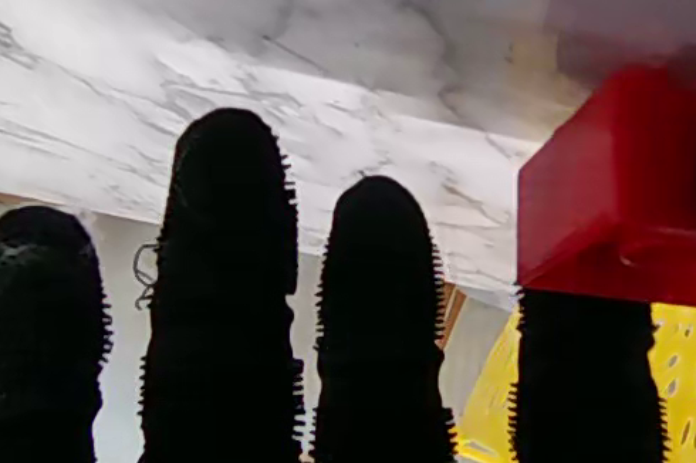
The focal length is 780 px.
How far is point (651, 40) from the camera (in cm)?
9.5
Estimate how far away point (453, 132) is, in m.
0.155
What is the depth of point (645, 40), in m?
0.095
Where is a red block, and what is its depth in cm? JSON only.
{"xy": [612, 240], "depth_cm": 9.1}
